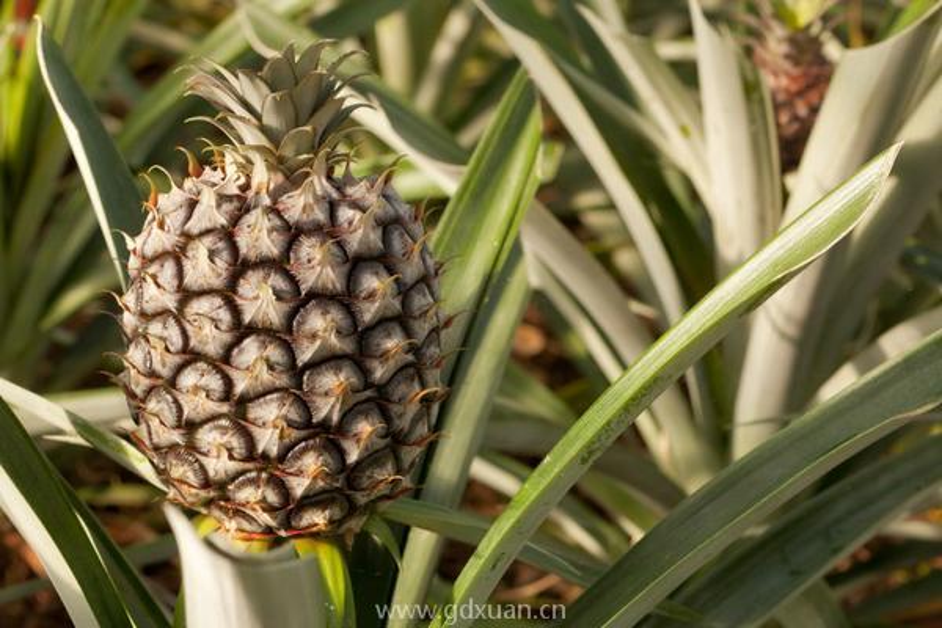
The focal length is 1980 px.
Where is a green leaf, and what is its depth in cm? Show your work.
Pixel: (482, 295)
Edge pixels: (393, 620), (520, 74)
Size in the image = sqrt((520 - 393)^2 + (620 - 74)^2) = 561 px
Physical size ≈ 27.1 cm
Distance from the camera = focal length * physical size / size in the image = 1980 * 27.1 / 561 = 95.6 cm
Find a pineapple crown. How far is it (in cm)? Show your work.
Pixel: (278, 109)
Edge pixels: (187, 91), (361, 105)
Size in the image = sqrt((361 - 187)^2 + (105 - 91)^2) = 175 px
Physical size ≈ 7.3 cm
Distance from the camera = focal length * physical size / size in the image = 1980 * 7.3 / 175 = 82.6 cm
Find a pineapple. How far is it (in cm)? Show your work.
Pixel: (280, 319)
Edge pixels: (275, 55), (284, 536)
Size in the image = sqrt((284 - 275)^2 + (536 - 55)^2) = 481 px
Physical size ≈ 20.0 cm
Distance from the camera = focal length * physical size / size in the image = 1980 * 20.0 / 481 = 82.3 cm
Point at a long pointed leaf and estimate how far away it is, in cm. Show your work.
Pixel: (93, 153)
Edge pixels: (40, 27), (124, 284)
Size in the image = sqrt((124 - 40)^2 + (284 - 27)^2) = 270 px
Physical size ≈ 12.8 cm
Distance from the camera = focal length * physical size / size in the image = 1980 * 12.8 / 270 = 93.9 cm
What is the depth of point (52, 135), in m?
1.232
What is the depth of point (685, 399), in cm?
111.9
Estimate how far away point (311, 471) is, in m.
0.822
